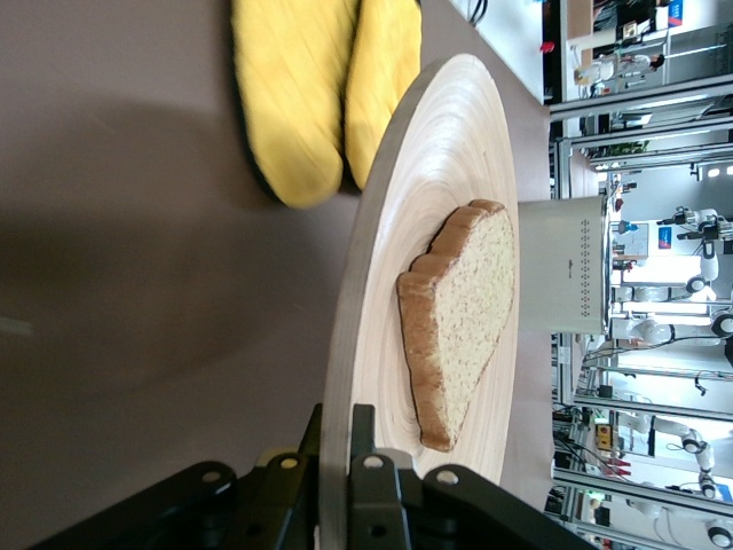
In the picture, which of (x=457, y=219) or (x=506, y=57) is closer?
(x=457, y=219)

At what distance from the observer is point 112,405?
20.1 cm

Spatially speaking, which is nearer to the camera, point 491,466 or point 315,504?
point 315,504

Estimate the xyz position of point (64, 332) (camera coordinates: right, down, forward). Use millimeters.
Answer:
(-127, 22, 183)

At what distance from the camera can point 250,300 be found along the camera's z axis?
27.5cm

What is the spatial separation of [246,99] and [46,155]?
114 mm

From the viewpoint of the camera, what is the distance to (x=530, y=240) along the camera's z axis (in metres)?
0.809

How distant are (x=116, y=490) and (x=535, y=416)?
1.150 m

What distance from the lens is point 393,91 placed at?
1.247ft

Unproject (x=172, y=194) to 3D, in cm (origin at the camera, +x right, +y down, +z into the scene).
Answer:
(-10.2, -4.4, 22.7)

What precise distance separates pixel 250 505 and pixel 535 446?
48.72 inches

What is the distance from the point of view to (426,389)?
0.233 metres

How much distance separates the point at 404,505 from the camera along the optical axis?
107mm

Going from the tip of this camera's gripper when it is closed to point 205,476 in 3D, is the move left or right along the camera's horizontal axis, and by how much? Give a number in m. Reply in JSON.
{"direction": "left", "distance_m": 0.031}

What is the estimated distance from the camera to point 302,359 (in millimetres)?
321

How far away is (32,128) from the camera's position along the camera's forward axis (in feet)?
0.569

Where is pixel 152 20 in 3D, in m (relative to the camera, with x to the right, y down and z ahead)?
(-0.107, -0.128, 0.217)

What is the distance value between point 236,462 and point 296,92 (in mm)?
234

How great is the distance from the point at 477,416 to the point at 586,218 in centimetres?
57.7

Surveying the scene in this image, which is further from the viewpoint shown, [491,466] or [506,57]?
[506,57]

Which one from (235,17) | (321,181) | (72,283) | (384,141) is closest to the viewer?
(384,141)

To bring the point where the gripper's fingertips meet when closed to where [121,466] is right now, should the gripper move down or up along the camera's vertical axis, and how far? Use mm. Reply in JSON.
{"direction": "down", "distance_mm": 25}

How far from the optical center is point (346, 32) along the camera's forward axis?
1.103 feet

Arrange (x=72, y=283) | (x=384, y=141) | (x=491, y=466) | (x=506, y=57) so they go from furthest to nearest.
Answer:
1. (x=506, y=57)
2. (x=491, y=466)
3. (x=72, y=283)
4. (x=384, y=141)

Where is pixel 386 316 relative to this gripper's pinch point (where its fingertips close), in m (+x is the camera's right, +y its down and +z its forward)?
(0.018, -0.045, 0.038)

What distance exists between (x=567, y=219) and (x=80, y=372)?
76.4cm

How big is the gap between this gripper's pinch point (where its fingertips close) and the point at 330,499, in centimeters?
4.7
